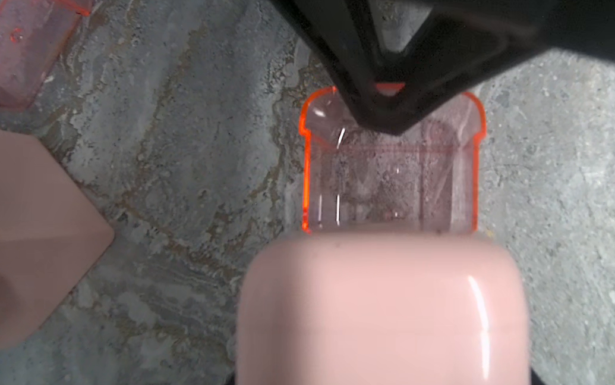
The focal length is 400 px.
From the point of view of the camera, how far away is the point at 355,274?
0.069 metres

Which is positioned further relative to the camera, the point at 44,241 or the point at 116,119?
the point at 116,119

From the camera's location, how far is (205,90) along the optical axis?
164 mm

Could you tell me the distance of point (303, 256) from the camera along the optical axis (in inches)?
2.88

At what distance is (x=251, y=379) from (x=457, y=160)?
0.097 metres

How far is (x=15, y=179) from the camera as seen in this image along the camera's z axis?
0.153 metres

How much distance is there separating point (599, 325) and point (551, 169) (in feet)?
0.170

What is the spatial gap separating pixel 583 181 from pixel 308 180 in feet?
0.323

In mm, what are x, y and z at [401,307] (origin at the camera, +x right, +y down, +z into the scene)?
(16, 18, 67)

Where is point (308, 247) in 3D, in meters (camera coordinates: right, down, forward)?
(0.001, 0.009, 0.074)

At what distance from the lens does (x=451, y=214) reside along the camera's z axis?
0.136 metres

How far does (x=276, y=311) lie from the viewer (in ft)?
0.237

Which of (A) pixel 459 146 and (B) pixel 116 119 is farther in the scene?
(B) pixel 116 119

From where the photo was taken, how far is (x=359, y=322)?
0.068 m

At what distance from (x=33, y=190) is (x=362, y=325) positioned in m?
0.133

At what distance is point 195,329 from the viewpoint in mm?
163

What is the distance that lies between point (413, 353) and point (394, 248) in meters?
0.016

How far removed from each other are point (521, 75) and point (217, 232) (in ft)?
0.411

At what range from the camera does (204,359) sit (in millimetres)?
161

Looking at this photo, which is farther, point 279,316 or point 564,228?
point 564,228

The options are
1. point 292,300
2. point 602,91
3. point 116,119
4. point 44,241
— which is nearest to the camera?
point 292,300

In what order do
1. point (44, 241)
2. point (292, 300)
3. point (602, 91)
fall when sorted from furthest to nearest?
point (44, 241) > point (602, 91) > point (292, 300)

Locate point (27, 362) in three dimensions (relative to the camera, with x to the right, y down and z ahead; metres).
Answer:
(-0.102, 0.059, 0.182)
